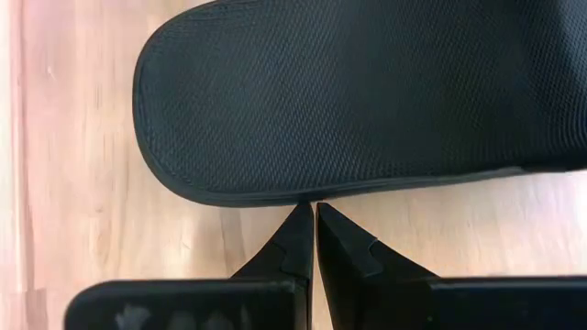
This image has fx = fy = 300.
From the lens, the spot at [385, 123] is about 10.7 cm away.
The spot at [266, 237] and the spot at [385, 123] sit about 9.4 cm from each other.
The range from the camera to the spot at [48, 263] is 16.0 cm.
The z-distance from the camera to the spot at [266, 237] is 16.5 cm.
Of the spot at [184, 50] and the spot at [249, 266], the shallower in depth is the spot at [249, 266].
Along the camera's viewing axis, the spot at [181, 206] is 16.7 cm out.
Going straight from the spot at [184, 50] to the spot at [249, 266] covers 8.5 cm.
The spot at [48, 263] and the spot at [181, 206] are 7.7 cm apart.
